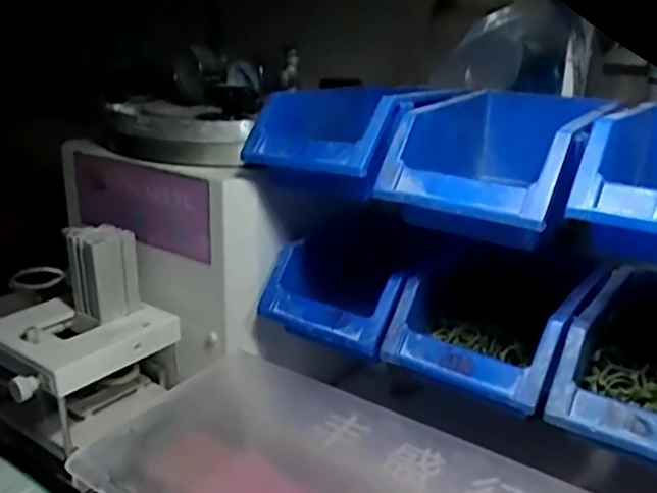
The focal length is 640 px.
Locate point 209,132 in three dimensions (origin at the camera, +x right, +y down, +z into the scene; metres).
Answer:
(-0.108, -0.103, 0.584)

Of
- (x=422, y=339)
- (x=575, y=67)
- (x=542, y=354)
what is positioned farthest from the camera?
(x=575, y=67)

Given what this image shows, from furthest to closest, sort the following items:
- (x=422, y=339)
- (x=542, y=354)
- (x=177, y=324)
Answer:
(x=177, y=324) → (x=422, y=339) → (x=542, y=354)

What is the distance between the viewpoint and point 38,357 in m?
0.551

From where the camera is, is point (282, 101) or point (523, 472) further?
point (282, 101)

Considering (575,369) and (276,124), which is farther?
(276,124)

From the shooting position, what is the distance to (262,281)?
576 mm

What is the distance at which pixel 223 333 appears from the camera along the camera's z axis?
0.597 metres

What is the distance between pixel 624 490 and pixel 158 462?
0.402 meters

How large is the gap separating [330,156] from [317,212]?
0.115 meters

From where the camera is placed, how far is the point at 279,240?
1.882ft

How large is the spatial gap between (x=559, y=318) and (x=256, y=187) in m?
0.268

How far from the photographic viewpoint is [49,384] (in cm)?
51.1

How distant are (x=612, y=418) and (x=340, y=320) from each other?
212mm

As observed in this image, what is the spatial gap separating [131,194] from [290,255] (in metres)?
0.179

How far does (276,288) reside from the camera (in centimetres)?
56.0

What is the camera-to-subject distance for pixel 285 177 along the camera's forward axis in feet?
1.872

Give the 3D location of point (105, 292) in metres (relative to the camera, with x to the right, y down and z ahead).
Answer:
(-0.202, 0.042, 0.583)

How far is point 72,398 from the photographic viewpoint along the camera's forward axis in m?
0.576

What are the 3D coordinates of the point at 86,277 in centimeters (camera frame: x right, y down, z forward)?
(-21.8, 2.8, 58.0)

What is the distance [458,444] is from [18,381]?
0.335 metres

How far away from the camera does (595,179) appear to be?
379mm
